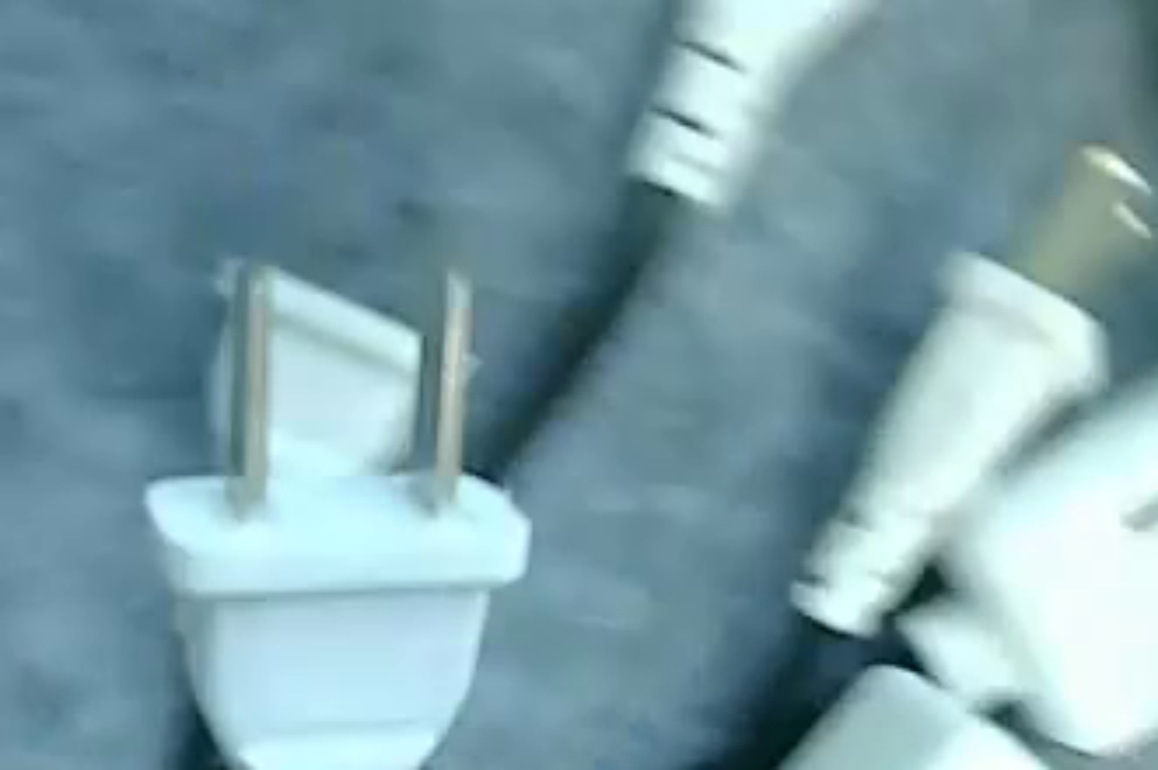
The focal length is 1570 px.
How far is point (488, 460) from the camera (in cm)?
16.8
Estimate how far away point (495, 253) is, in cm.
16.7
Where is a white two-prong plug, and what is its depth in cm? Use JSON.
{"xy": [334, 593], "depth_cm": 11.2}
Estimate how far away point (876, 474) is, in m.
0.160
